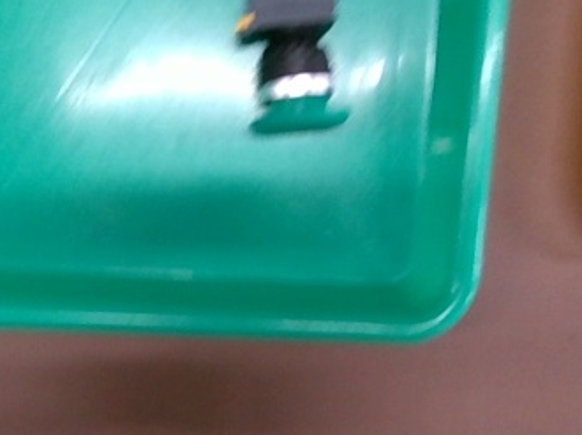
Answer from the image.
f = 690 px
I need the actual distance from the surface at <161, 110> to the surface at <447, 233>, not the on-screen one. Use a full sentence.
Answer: The surface at <161, 110> and the surface at <447, 233> are 5.2 inches apart.
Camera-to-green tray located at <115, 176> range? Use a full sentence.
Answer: The green tray located at <115, 176> lies at roughly 11.4 inches from the camera.
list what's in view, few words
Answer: green tray, black part with green cap and silver band, brown surface
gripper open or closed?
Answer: can't tell, gripper not in view
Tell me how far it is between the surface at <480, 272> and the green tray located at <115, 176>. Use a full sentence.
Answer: The vector from the surface at <480, 272> to the green tray located at <115, 176> has a length of 6.6 inches.
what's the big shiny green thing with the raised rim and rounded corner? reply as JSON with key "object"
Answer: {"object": "tray"}
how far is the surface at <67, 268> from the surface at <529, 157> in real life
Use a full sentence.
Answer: Measured in 3D, the distance from the surface at <529, 157> to the surface at <67, 268> is 8.2 inches.
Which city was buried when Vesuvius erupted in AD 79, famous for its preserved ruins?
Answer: Pompeii was buried by the eruption of Vesuvius in AD 79.
